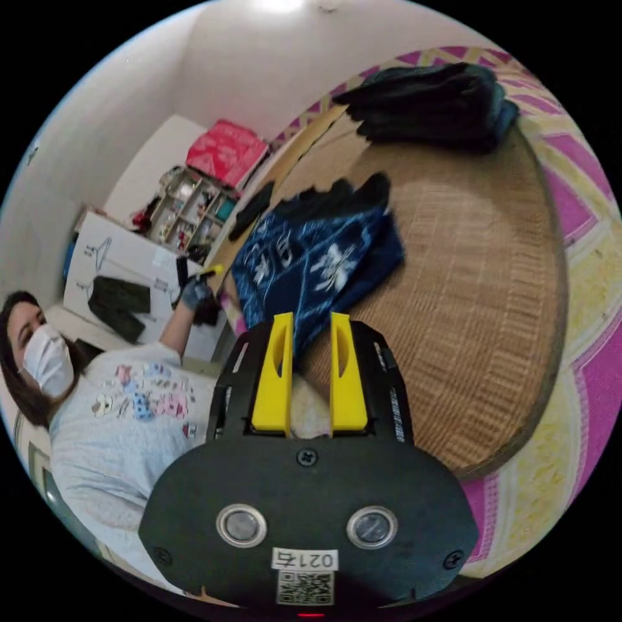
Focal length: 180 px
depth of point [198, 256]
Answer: 227 cm.
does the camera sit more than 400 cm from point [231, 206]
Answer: No.
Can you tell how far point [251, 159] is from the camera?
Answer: 209 cm.
